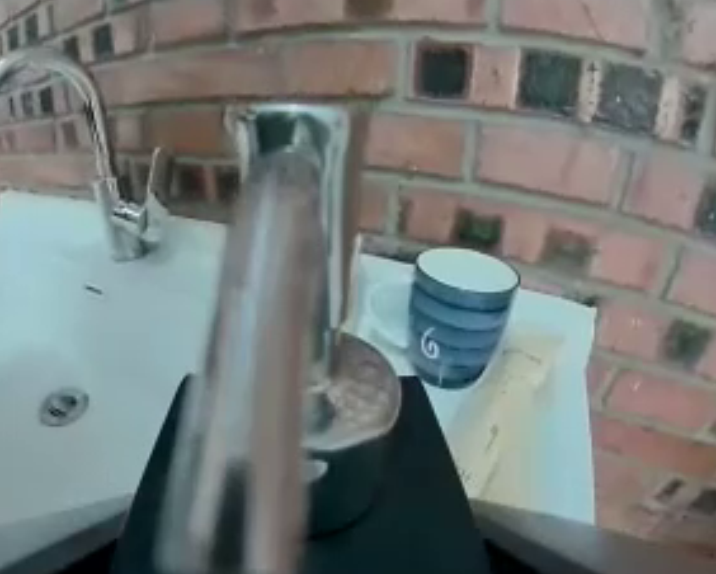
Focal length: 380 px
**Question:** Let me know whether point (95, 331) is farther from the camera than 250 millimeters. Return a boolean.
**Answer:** True

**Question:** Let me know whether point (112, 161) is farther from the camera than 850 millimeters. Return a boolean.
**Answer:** False

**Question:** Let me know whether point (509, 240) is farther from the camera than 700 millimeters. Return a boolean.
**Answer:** False

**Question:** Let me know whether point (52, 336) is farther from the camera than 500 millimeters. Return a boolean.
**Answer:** False

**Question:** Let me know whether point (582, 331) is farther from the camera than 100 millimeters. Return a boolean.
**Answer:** True

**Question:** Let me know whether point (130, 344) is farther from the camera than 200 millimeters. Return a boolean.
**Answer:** True

